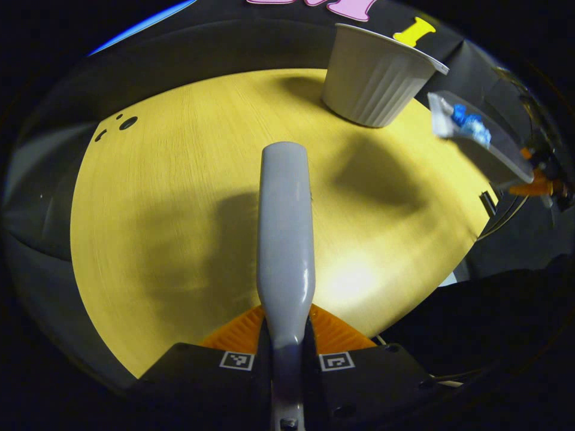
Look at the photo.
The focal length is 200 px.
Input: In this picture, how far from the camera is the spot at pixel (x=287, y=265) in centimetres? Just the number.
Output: 10
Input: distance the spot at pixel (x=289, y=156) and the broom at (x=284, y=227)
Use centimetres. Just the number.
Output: 6
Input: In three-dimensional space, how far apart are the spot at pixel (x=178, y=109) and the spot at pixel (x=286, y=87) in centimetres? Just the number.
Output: 24
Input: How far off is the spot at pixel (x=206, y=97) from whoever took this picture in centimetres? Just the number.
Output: 30
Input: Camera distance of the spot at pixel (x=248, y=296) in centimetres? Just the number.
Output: 18
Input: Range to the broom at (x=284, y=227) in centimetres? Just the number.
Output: 11
